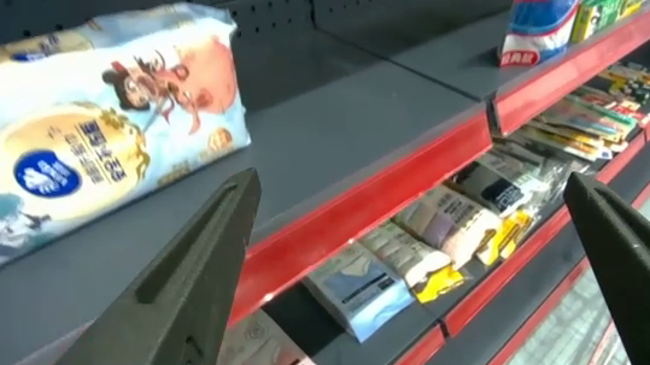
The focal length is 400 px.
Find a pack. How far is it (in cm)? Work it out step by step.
Position in the image: (109, 99)
Endpoints: (82, 25), (135, 199)
Size in the image = √((135 - 82)² + (199 - 25)²) = 182 px
True size ≈ 12.0 cm
Distance from the camera = focal length × true size / size in the image = 400 × 12.0 / 182 = 26.4 cm
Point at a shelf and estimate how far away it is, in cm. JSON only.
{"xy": [361, 122], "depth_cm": 37.4}
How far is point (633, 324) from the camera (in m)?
0.096
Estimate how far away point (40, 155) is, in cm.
23.9
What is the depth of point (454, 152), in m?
0.379
